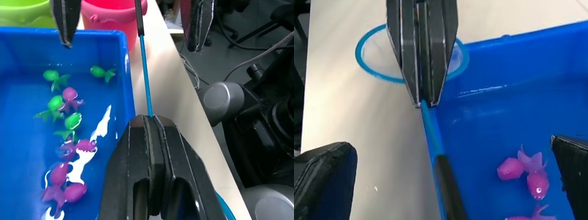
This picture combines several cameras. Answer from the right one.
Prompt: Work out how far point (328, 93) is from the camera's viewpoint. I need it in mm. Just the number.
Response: 363

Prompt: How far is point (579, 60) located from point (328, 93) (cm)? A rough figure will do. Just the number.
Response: 29

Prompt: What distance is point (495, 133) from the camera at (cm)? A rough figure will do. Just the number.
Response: 28

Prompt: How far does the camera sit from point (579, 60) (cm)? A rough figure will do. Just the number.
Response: 28

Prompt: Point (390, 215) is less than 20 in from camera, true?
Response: yes

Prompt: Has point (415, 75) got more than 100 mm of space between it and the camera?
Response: yes

